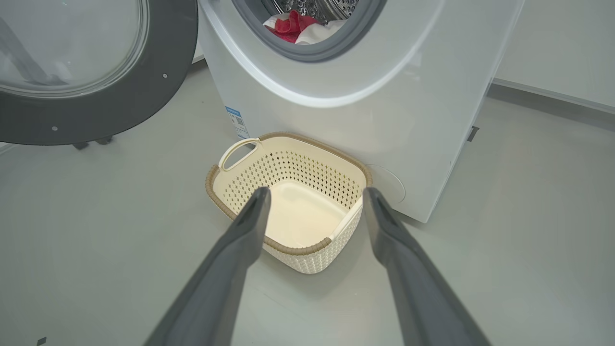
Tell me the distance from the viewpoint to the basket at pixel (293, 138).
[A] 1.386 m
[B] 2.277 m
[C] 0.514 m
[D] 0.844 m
[C] 0.514 m
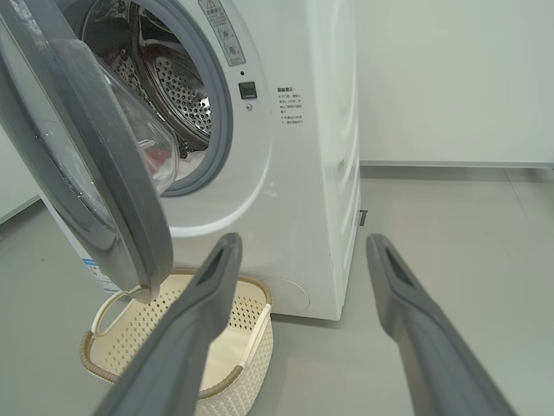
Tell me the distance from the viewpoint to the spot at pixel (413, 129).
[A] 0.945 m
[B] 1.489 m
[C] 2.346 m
[A] 0.945 m
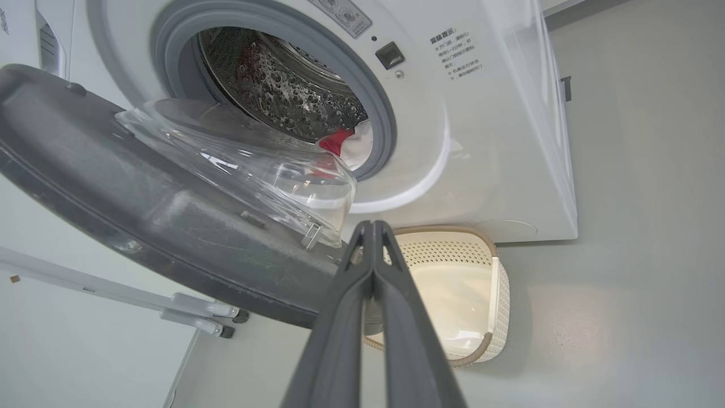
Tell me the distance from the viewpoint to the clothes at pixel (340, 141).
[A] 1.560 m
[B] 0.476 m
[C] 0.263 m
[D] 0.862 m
[B] 0.476 m
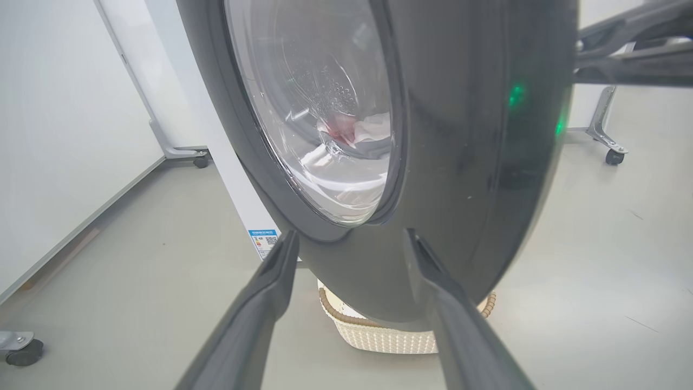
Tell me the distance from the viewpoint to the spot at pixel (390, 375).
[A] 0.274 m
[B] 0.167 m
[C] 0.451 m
[C] 0.451 m
